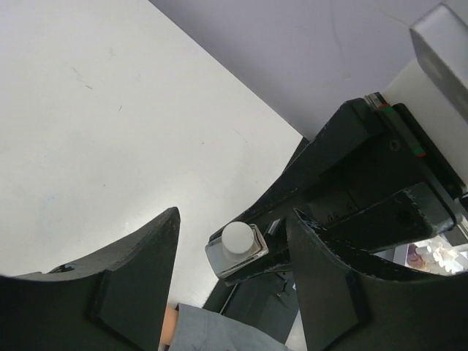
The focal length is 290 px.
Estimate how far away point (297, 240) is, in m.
0.12
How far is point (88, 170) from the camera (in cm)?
48.4
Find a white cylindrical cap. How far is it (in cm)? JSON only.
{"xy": [238, 233], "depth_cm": 15.6}
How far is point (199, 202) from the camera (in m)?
0.55
